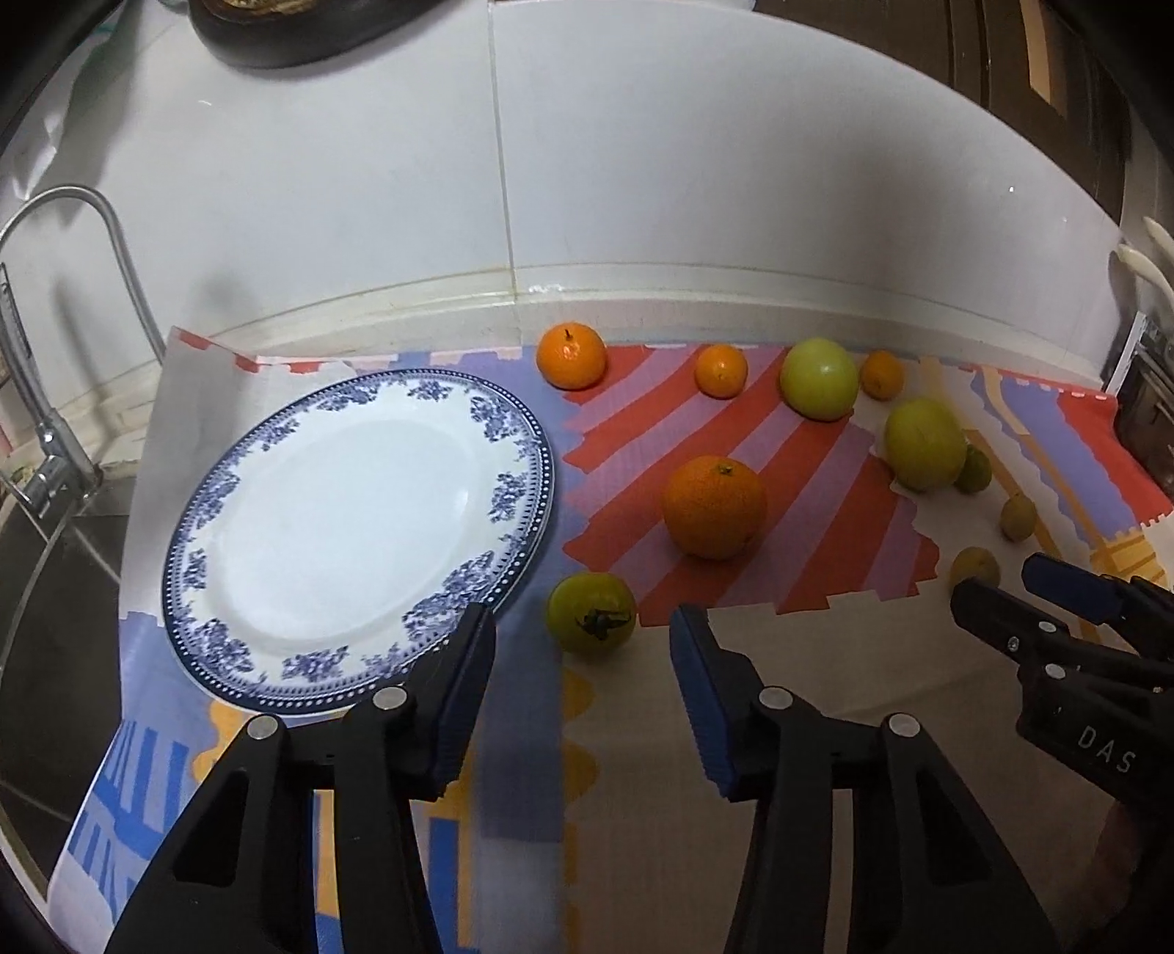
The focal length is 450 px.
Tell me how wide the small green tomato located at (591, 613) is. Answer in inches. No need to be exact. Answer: 1 inch
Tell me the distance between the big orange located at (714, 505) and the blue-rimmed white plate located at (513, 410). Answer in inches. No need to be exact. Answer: 5 inches
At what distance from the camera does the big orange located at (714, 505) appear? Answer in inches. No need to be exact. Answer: 6 inches
